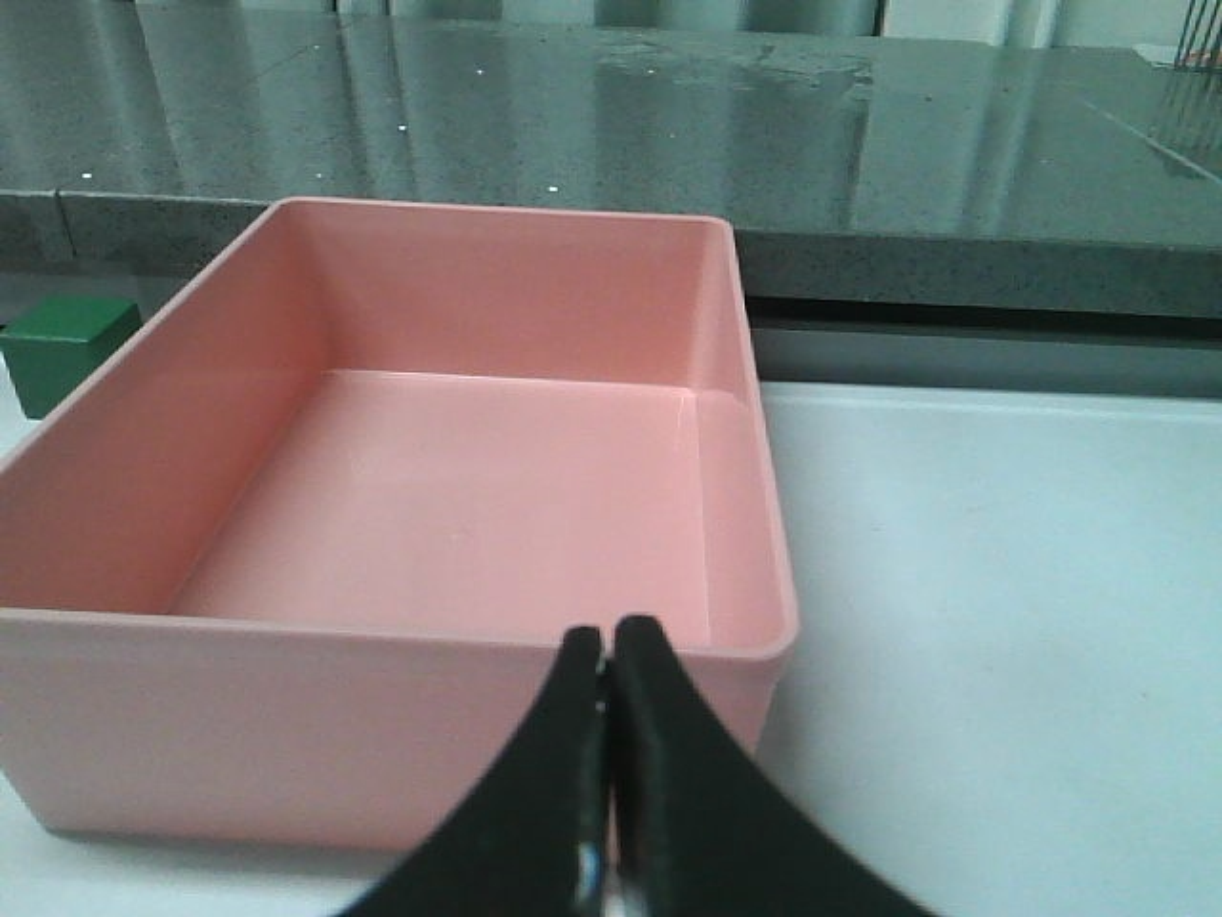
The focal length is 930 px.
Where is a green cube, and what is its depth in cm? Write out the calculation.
Pixel: (65, 335)
Opposite edges: (14, 381), (104, 299)
Apparent size = sqrt((104 - 14)^2 + (381 - 299)^2) = 122 px
True size: about 6.2 cm
Depth = focal length * true size / apparent size = 930 * 6.2 / 122 = 47.3 cm
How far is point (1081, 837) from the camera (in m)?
0.298
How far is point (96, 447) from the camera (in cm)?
32.7
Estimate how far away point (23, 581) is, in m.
0.293
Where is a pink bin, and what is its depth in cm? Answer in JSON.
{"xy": [413, 440], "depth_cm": 48.0}
